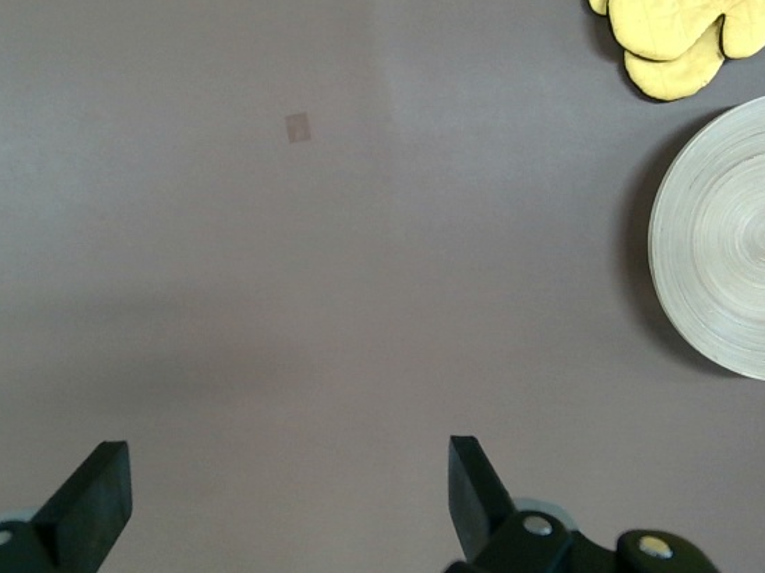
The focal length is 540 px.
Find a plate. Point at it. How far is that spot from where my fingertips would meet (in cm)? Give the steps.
Where the fingertips would meet: pixel (292, 448), depth ≈ 16.4 cm
Plate: pixel (709, 209), depth ≈ 56.7 cm
Ahead = object depth − fingertip depth = 56.7 − 16.4 = 40.3 cm
Right of the fingertips ≈ 41.7 cm
Down from the fingertips ≈ -9.9 cm
Straight-line distance = √(ahead² + right² + down²) = √(40.3² + 41.7² + (-9.9)²) = 58.8 cm
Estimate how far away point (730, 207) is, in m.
0.570
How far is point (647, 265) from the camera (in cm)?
59.3
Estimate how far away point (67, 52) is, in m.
0.577
